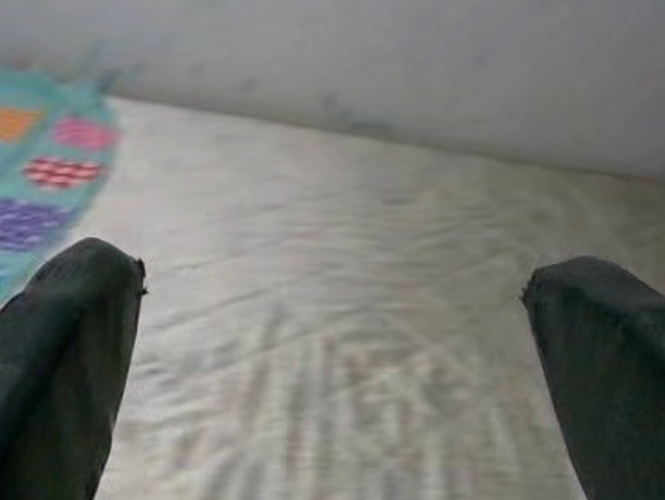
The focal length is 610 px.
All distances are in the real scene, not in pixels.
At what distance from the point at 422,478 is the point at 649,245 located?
2.383 feet

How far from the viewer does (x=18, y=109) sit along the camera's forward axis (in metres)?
1.066

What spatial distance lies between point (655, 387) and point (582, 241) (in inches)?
41.00

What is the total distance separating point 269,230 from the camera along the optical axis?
0.887m

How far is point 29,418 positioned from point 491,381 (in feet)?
2.229

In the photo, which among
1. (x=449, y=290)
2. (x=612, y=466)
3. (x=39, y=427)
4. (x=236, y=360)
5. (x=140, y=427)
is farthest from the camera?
(x=449, y=290)

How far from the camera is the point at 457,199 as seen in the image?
3.632 feet

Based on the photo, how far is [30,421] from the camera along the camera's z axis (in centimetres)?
5.8

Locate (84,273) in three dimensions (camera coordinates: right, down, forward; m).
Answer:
(-0.033, 0.003, 0.078)

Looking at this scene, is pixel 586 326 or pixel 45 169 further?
pixel 45 169

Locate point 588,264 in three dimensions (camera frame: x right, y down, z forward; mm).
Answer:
(39, 2, 97)

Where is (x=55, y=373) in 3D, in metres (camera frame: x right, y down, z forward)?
(-0.030, 0.013, 0.064)

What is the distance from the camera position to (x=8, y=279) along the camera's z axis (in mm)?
682

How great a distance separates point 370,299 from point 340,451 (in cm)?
25.7

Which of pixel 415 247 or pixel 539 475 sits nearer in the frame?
pixel 539 475

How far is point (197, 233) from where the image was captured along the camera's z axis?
0.848 m

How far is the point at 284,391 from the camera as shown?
24.19 inches

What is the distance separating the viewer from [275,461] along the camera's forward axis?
0.539 meters

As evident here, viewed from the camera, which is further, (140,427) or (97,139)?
(97,139)

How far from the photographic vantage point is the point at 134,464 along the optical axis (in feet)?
1.666

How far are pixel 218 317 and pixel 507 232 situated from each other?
54.1 cm

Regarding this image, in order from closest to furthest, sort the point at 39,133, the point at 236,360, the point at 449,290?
the point at 236,360
the point at 449,290
the point at 39,133
